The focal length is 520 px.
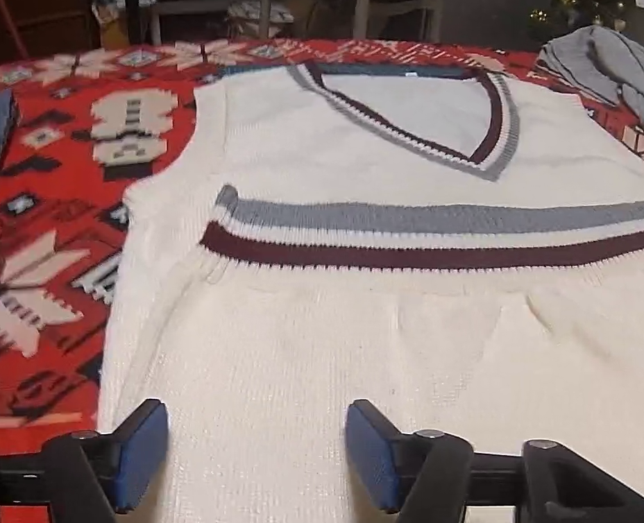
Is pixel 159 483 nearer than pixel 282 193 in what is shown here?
Yes

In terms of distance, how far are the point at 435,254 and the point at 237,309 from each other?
0.095 m

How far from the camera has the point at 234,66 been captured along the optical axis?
17.23 inches

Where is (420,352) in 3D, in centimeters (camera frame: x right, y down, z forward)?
(3.8, 3.5, 19.5)

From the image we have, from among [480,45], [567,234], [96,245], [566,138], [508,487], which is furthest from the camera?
[480,45]

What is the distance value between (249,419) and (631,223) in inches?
10.36

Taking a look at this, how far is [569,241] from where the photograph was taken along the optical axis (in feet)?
0.854

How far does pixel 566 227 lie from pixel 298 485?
210 millimetres

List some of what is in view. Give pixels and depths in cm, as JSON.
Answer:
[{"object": "flat vest", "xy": [400, 335], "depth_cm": 19.9}]

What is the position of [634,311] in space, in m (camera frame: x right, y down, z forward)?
(0.158, 0.022, 0.224)

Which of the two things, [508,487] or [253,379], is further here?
[253,379]

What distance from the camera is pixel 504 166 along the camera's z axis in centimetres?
32.5

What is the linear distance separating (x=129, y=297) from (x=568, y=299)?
197mm

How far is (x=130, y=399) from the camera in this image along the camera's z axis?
0.163 metres

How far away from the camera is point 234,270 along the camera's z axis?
21.6cm

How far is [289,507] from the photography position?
0.143 meters

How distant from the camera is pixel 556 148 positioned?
35.6 cm

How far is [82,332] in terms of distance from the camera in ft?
0.644
